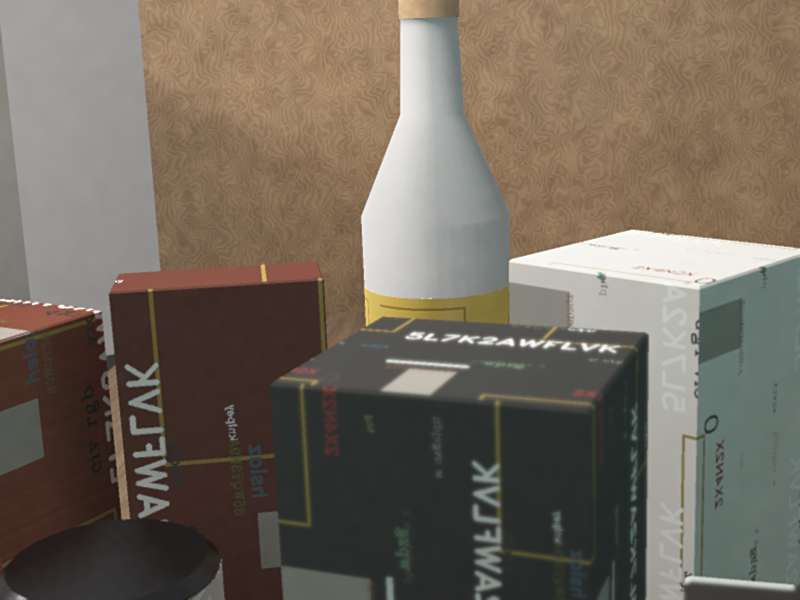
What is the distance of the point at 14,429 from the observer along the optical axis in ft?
1.545

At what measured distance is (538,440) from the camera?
24.7cm

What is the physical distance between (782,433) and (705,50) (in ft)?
2.504

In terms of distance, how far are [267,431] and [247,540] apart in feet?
0.161

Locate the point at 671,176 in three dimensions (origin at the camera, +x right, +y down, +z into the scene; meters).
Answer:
(0.263, -0.120, 1.144)

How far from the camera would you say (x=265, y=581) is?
1.663ft

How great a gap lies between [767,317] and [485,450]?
18.6cm

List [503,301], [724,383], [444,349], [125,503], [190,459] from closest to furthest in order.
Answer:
[444,349] → [724,383] → [190,459] → [503,301] → [125,503]

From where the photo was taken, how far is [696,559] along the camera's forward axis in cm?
39.1

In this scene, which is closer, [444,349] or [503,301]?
[444,349]

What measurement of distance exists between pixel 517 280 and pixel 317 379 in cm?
16.7

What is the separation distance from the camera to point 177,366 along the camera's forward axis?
1.579 feet

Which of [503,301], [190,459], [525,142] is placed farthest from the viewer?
[525,142]

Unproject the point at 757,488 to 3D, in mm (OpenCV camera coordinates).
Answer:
(125, 66, 414)

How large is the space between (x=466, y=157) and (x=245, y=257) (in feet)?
2.136

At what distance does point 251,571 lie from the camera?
1.657ft

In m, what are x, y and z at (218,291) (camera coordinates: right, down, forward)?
(-0.073, -0.003, 0.477)

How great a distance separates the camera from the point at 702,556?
39.3 cm

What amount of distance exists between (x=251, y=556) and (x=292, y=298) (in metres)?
0.114

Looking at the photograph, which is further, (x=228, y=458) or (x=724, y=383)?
(x=228, y=458)

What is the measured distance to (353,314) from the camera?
1193 millimetres

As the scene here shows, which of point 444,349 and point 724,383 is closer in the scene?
point 444,349

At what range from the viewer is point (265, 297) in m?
0.480
